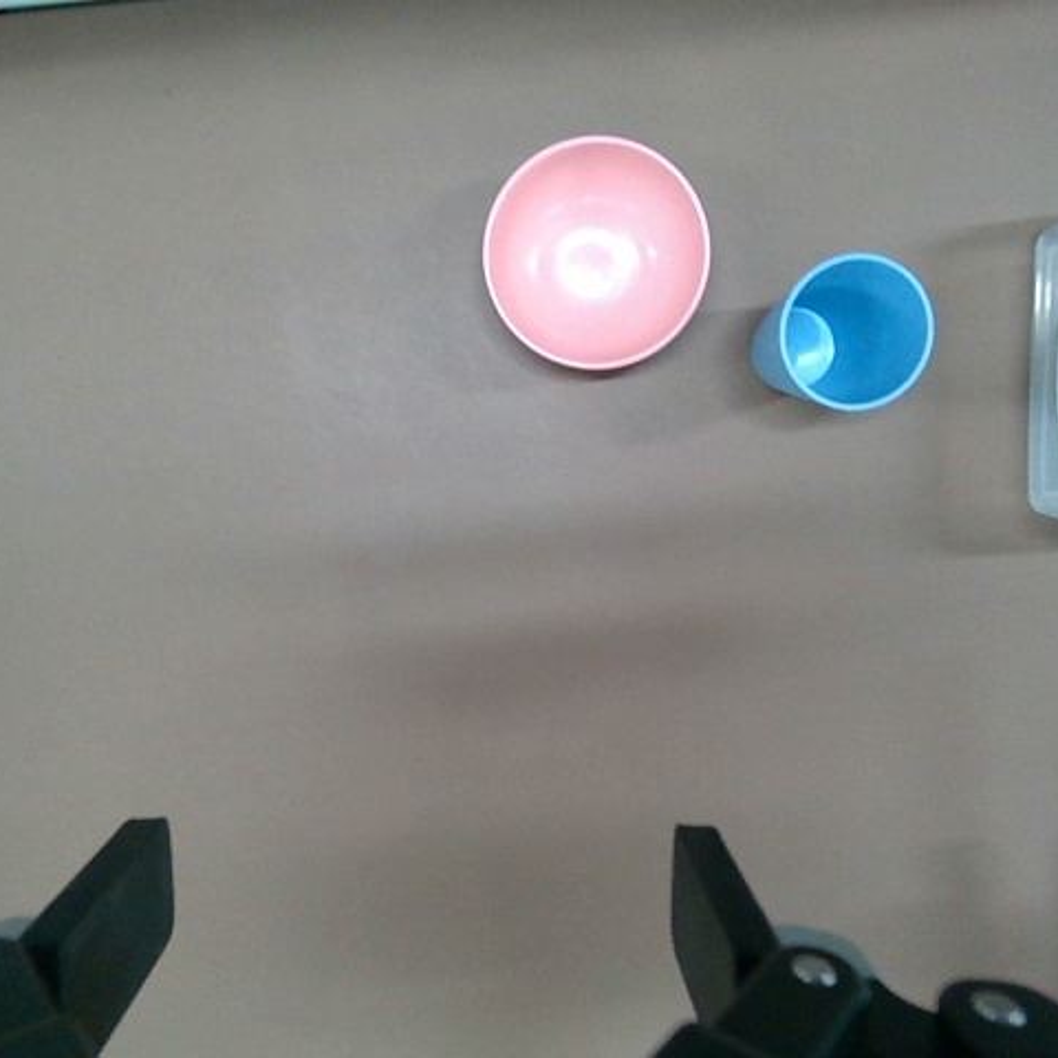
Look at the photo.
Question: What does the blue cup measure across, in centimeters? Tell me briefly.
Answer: Just about 9 centimetres.

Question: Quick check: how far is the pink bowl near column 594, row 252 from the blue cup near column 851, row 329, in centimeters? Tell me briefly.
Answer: It's about 17 centimetres.

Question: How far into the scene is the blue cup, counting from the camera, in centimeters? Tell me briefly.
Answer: Roughly 53 centimetres.

